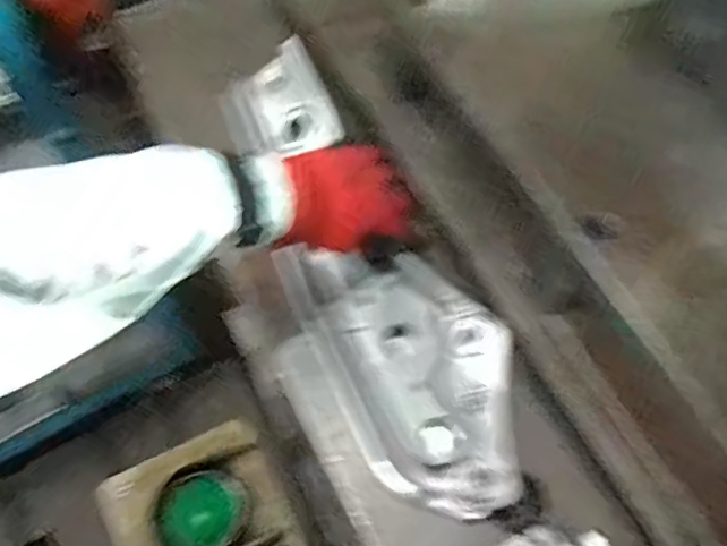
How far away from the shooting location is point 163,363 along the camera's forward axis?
1418 mm

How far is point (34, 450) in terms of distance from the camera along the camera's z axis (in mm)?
1340

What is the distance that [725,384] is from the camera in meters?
0.386

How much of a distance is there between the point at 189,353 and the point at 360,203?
1.087 m

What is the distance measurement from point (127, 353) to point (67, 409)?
0.553 ft

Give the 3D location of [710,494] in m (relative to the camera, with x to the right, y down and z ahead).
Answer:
(0.229, 0.146, 0.417)

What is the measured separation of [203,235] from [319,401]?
181 millimetres

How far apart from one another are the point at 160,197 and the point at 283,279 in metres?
0.190

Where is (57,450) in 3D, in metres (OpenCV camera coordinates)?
(-0.663, 0.384, 1.366)

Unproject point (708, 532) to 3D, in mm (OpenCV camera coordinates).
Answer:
(241, 182, 441)

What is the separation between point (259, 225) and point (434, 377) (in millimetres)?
177

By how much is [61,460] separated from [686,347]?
4.409ft

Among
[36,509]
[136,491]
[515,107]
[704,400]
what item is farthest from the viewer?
[36,509]

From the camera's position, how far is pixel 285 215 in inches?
15.91

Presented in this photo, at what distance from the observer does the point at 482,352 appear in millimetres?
456

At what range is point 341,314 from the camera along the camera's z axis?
0.513 metres

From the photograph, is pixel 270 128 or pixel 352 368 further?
pixel 270 128

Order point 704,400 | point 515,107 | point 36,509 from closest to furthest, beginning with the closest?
point 704,400 → point 515,107 → point 36,509

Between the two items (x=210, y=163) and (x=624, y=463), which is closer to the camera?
(x=210, y=163)

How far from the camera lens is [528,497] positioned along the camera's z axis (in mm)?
484

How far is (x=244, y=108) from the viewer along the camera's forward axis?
61.5 cm

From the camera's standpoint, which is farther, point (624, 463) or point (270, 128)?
point (270, 128)

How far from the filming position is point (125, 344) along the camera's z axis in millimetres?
1371
